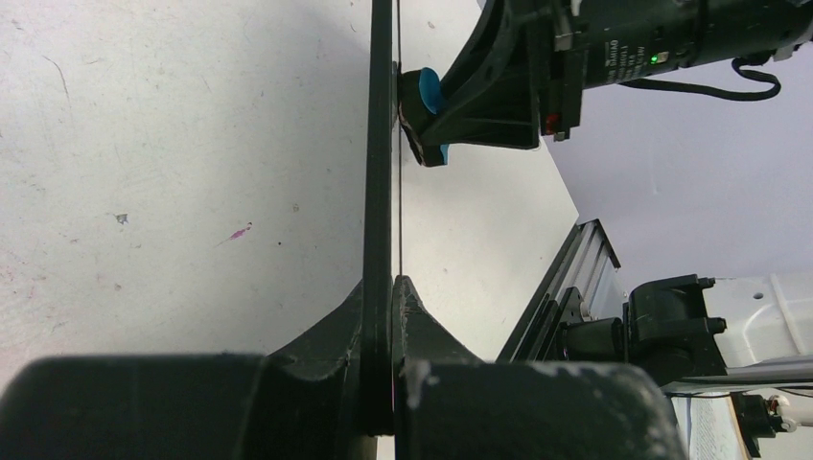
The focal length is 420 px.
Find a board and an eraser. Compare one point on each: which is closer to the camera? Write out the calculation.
Board: pixel (381, 144), depth ≈ 9.6 cm
Eraser: pixel (427, 91), depth ≈ 26.7 cm
Compare the depths: 9.6 < 26.7
Closer to the camera: board
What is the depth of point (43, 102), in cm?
17.6
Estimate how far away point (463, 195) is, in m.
0.408
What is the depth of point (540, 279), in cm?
47.9
